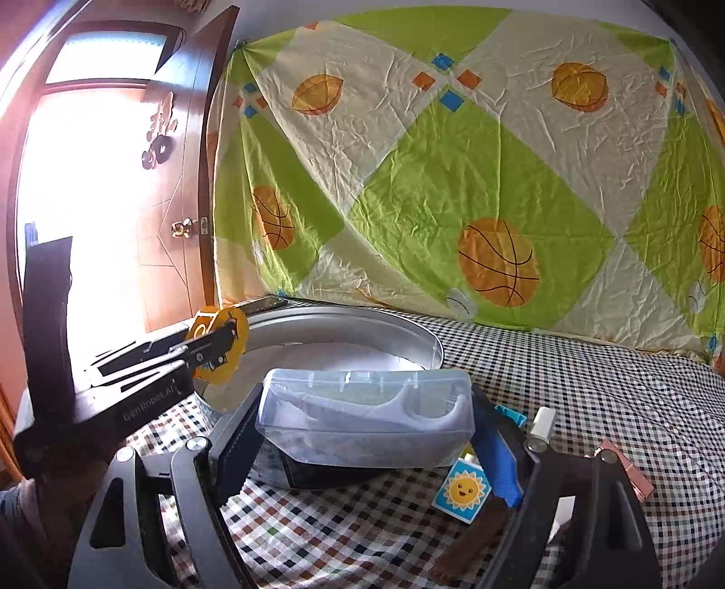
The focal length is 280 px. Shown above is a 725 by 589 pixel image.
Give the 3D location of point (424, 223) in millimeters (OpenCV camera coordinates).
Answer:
(109, -164, 492)

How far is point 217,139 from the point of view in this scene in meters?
0.621

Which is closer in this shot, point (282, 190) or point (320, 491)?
point (320, 491)

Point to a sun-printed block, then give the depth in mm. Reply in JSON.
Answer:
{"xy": [461, 491], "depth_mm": 144}

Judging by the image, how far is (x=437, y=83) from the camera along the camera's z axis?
38.8cm

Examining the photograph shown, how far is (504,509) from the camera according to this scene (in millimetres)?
131

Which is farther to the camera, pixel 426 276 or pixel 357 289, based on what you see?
pixel 357 289

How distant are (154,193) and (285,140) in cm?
70.6

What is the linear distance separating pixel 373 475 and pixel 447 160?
49.0 cm

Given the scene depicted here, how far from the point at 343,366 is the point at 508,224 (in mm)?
364

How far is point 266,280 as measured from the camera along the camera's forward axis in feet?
2.336

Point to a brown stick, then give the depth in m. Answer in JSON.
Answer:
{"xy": [471, 539], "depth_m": 0.114}

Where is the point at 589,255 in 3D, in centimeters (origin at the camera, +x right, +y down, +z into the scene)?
(39.8, -10.0, 37.0)

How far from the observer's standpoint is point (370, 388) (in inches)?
3.66

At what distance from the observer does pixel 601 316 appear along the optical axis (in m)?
0.387

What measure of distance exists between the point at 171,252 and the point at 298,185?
611mm

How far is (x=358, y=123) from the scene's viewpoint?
0.478 metres

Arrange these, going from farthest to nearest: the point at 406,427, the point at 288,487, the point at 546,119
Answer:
the point at 546,119
the point at 288,487
the point at 406,427

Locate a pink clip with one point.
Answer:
(627, 466)

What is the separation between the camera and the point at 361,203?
536mm
